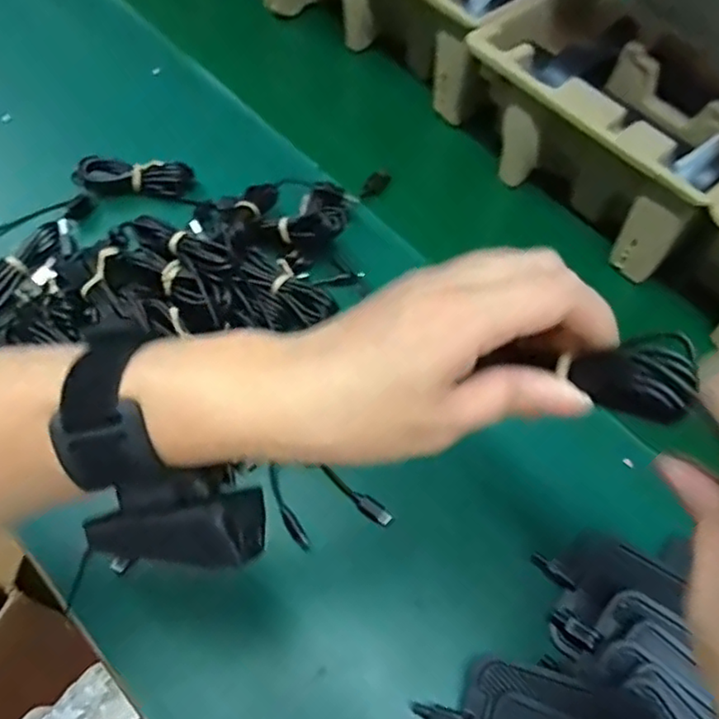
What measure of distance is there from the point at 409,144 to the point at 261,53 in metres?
0.193

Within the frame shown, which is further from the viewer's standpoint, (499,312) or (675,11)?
(675,11)

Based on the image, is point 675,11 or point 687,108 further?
point 675,11

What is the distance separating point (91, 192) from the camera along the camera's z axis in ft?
1.726

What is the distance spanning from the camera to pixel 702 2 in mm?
574

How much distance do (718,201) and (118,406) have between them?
39.5 cm

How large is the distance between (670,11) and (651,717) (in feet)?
1.922

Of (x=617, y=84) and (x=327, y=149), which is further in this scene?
(x=327, y=149)

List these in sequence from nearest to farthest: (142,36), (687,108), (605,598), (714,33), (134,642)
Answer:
(605,598) < (134,642) < (687,108) < (714,33) < (142,36)

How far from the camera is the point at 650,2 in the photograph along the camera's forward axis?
1.957 feet

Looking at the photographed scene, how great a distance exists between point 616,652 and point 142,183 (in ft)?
1.580

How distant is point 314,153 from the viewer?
75.0 cm

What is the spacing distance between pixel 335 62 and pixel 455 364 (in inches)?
23.05

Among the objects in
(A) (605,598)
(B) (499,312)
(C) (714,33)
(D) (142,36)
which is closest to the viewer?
(B) (499,312)

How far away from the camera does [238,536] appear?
242 millimetres

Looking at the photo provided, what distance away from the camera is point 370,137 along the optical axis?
29.44 inches

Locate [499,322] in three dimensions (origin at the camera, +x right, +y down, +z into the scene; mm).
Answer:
(46, -12, 209)

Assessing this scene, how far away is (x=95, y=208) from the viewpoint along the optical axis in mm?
530

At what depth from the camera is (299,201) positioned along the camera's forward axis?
0.522 metres

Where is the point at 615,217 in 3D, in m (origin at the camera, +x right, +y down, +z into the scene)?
(0.209, -0.115, 0.521)

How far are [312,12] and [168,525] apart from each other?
615mm

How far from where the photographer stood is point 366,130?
743 mm

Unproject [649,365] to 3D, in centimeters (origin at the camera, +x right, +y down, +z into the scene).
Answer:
(9.7, 0.2, 21.0)
